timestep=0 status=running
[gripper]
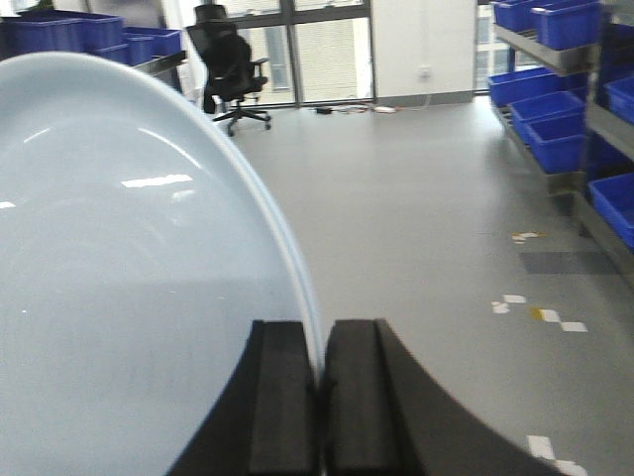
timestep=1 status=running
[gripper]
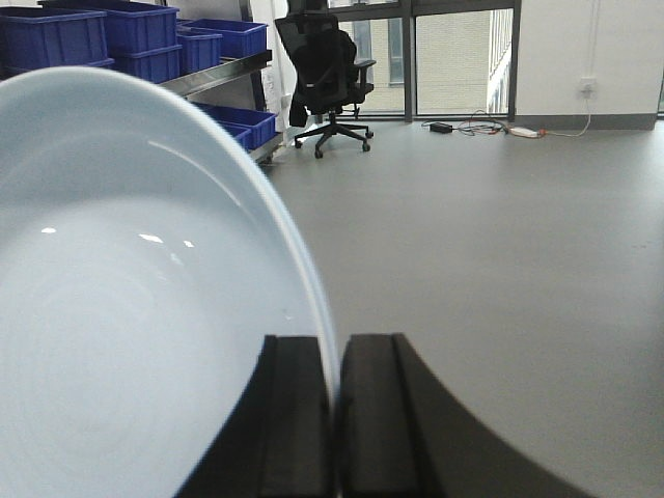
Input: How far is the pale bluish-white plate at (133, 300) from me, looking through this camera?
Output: roughly 166 mm
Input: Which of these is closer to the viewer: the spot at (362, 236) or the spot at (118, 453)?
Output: the spot at (118, 453)
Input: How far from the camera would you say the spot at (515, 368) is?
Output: roughly 1512 mm
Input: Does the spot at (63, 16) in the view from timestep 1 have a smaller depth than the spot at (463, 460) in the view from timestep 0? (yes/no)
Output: no
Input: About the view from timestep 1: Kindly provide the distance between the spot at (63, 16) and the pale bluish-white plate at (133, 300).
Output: roughly 1926 mm
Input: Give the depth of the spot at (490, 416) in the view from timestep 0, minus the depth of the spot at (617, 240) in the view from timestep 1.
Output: -845 mm
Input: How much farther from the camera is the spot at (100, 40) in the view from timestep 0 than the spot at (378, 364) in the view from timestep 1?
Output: 2621 mm
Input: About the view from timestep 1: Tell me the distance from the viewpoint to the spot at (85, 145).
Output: roughly 179 mm
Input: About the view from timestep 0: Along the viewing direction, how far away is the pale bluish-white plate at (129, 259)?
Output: roughly 162 mm
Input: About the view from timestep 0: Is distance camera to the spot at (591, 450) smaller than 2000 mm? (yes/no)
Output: yes
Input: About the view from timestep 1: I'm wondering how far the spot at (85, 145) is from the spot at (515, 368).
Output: roughly 1533 mm
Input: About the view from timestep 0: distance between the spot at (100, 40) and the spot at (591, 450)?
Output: roughly 2865 mm
